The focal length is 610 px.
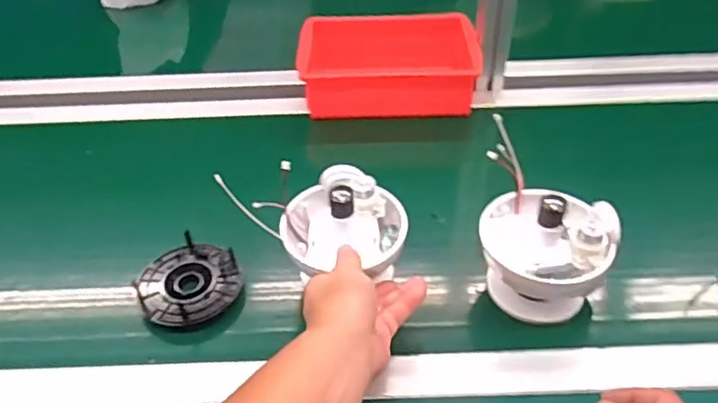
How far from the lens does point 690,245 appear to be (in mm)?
1041

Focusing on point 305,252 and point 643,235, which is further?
point 643,235

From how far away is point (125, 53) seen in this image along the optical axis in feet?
3.90

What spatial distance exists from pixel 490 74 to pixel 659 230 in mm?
480

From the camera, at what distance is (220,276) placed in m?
0.61

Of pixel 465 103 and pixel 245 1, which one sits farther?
pixel 245 1

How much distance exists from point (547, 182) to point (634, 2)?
593 millimetres

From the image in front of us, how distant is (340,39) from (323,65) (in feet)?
0.15

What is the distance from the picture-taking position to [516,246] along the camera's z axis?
0.55 m

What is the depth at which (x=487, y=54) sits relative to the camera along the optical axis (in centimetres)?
82.2

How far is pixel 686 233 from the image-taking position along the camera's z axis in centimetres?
104.3

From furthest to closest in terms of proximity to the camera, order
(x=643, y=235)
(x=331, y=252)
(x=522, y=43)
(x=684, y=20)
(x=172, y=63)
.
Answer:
(x=522, y=43)
(x=684, y=20)
(x=172, y=63)
(x=643, y=235)
(x=331, y=252)

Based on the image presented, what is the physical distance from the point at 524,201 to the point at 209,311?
12.65 inches

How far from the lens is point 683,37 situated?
4.824 feet

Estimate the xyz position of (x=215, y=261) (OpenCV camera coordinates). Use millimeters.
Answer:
(-147, 62, 621)

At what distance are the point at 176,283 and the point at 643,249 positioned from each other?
0.85 metres

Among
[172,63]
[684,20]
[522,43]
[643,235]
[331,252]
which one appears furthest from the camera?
[522,43]

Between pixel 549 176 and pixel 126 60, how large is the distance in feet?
2.80

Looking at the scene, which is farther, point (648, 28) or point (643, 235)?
point (648, 28)

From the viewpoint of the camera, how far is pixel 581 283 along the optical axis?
517 millimetres

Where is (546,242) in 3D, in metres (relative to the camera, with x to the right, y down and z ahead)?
(0.169, 0.037, 0.547)

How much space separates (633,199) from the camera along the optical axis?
3.577ft

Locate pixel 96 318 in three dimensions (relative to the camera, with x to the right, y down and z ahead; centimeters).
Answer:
(-25.7, 11.4, 59.4)
